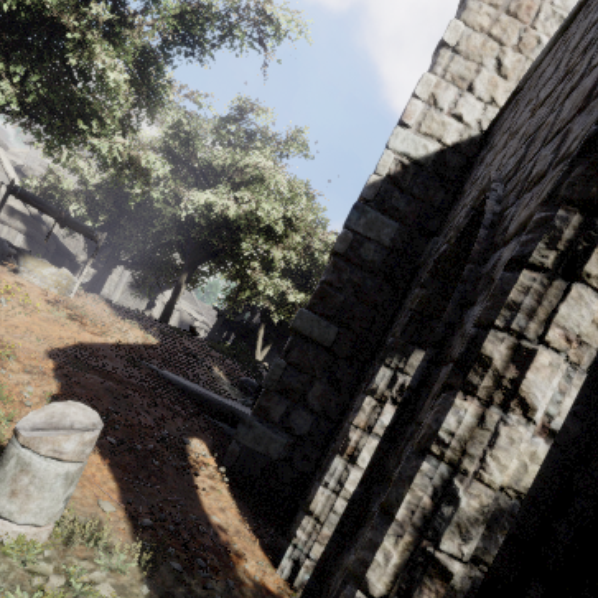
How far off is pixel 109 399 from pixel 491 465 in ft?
18.5

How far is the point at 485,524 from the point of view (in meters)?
2.25

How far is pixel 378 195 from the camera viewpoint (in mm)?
7727

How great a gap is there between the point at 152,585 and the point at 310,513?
182 centimetres

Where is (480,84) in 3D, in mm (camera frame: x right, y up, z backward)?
(2533, 2898, -8056)

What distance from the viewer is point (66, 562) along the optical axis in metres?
3.46

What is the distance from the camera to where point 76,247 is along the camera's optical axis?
31853 millimetres

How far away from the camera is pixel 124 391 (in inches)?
284

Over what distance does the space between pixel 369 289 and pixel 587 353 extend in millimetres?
5034

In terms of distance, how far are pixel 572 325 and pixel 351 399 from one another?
15.2ft

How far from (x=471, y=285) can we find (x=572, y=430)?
12.1 feet

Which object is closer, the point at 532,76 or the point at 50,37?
the point at 532,76

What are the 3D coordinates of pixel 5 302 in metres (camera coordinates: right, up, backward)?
(-4.74, -0.11, -8.53)

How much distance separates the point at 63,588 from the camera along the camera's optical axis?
3040mm

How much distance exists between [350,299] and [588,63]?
4105 millimetres

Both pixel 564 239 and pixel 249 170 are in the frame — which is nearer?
pixel 564 239

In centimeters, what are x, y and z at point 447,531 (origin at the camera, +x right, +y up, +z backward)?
(65, -102, -219)

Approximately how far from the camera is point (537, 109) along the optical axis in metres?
4.81

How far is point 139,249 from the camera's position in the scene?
76.2ft

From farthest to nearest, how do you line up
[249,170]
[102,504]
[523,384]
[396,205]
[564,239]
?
[249,170]
[396,205]
[102,504]
[564,239]
[523,384]

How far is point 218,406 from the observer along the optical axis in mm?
9180

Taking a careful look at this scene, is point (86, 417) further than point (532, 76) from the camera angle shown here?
No

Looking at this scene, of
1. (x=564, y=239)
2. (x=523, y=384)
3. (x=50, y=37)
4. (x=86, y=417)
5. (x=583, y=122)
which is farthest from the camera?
(x=50, y=37)
